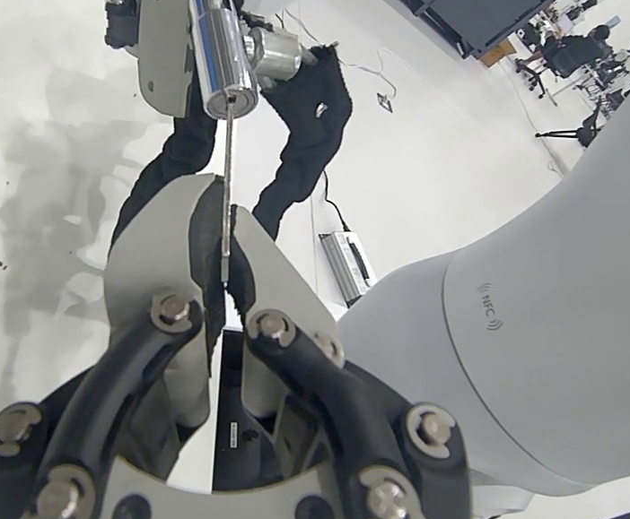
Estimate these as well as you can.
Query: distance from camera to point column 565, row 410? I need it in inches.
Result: 12.8 in
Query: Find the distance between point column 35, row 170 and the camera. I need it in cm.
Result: 34.6 cm
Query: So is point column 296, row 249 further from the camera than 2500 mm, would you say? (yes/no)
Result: no
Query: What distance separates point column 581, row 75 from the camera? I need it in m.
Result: 5.361 m
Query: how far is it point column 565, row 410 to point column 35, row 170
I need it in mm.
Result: 456 mm
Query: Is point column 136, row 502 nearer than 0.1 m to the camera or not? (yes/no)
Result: yes
